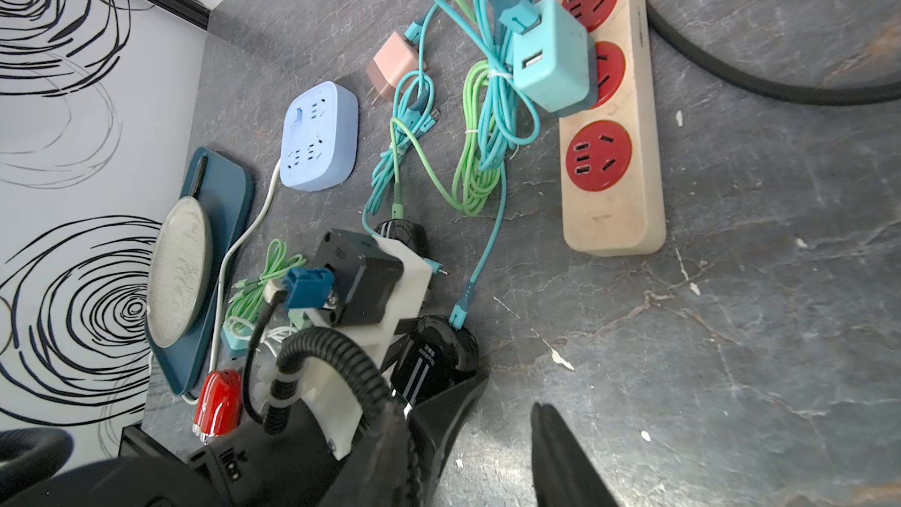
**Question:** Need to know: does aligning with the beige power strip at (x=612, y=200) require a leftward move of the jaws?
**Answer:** Nope.

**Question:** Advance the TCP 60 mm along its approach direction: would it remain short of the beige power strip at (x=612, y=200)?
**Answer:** Yep.

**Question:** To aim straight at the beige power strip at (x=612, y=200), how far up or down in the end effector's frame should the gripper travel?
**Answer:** Jog 11 mm up.

